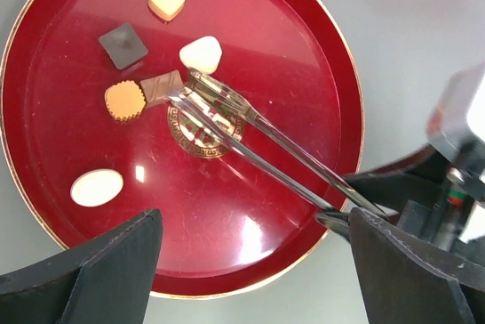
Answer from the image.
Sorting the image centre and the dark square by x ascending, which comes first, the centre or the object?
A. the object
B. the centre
A
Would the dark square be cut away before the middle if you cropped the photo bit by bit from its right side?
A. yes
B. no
B
